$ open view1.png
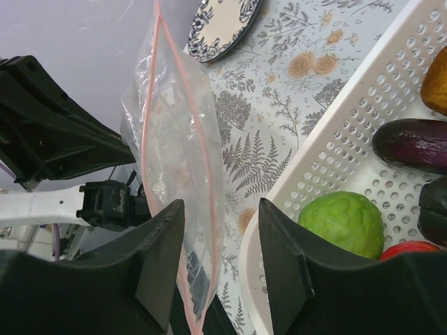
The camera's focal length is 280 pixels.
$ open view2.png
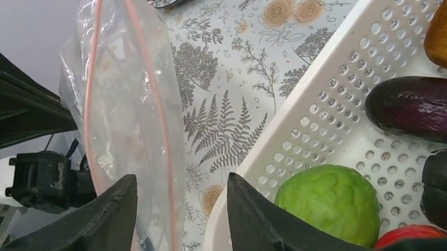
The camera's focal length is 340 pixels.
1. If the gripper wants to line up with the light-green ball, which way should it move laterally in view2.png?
right
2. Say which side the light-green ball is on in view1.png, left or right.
right
